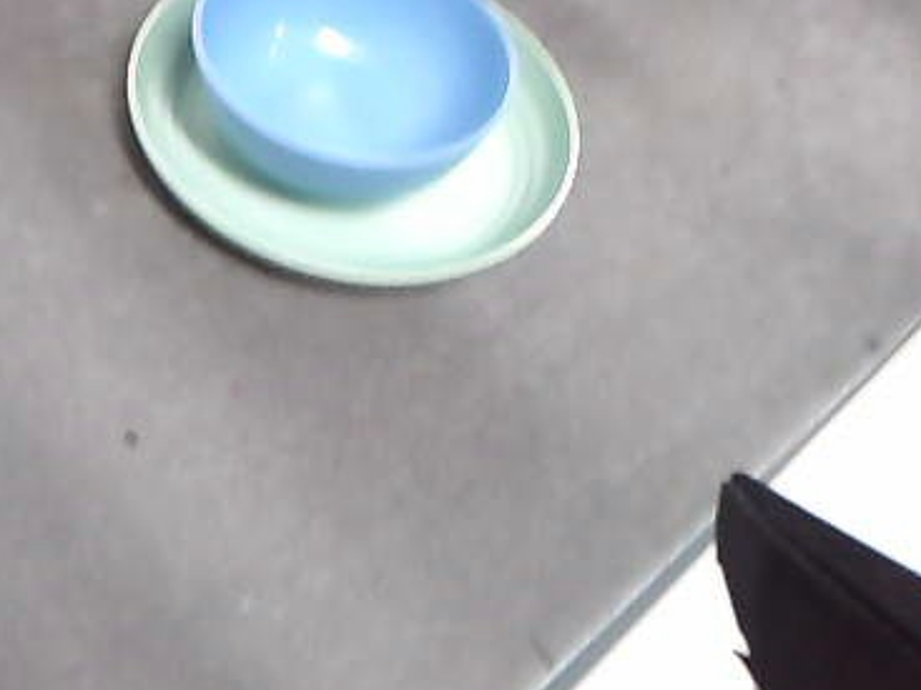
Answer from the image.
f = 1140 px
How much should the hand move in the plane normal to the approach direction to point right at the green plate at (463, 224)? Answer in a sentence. Aligning the claw with the green plate at (463, 224) in the end effector's frame takes 57mm right and 93mm down.
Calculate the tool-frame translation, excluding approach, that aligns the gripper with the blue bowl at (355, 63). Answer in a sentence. The sideways and vertical offset from the gripper's axis to the blue bowl at (355, 63) is 12mm right and 38mm down.
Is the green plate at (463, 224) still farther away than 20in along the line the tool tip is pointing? nope
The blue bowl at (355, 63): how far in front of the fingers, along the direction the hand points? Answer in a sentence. Ignoring sideways offset, the blue bowl at (355, 63) is ahead of the fingertips along the tool axis by 420mm.
